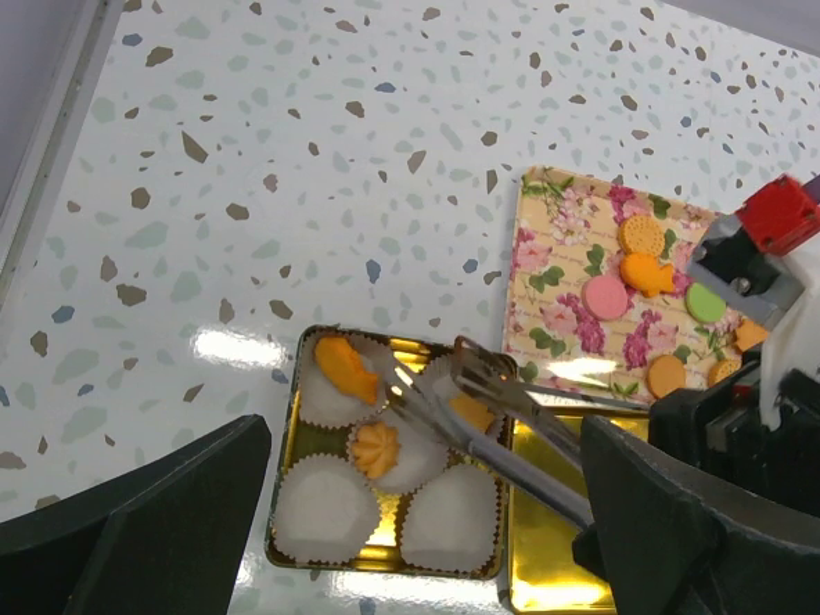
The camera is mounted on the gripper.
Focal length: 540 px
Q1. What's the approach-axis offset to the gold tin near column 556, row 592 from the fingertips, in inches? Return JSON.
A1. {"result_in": 2.3}

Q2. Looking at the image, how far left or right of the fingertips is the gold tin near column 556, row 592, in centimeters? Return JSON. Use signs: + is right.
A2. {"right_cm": 9.5}

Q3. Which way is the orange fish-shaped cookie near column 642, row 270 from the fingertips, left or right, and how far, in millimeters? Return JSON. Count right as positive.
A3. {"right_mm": 190}

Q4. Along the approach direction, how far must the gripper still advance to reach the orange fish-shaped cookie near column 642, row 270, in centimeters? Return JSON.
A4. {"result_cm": 30.4}

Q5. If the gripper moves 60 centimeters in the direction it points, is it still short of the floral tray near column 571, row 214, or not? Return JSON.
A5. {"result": false}

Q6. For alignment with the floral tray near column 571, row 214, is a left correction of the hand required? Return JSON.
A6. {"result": false}

